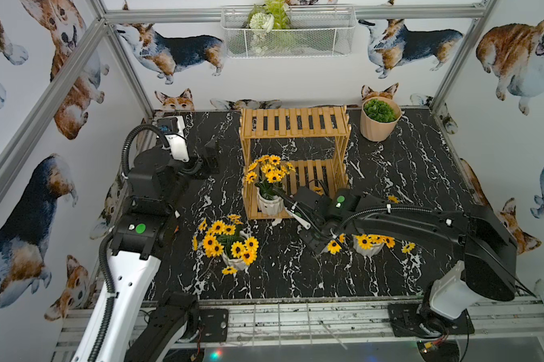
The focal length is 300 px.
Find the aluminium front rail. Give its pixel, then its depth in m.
(246, 323), 0.764 m
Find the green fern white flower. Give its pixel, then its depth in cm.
(272, 15), 83.4 cm
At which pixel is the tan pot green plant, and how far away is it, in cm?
(379, 116), 106.4 cm
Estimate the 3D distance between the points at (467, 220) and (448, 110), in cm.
87.2
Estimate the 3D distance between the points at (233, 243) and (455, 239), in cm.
49.8
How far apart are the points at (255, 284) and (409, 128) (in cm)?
80.8
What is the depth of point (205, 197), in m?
0.992
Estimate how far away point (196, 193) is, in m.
1.000
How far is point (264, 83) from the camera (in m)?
1.212
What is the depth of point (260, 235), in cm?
90.9
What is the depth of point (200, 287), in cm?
81.5
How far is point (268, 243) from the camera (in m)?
0.892
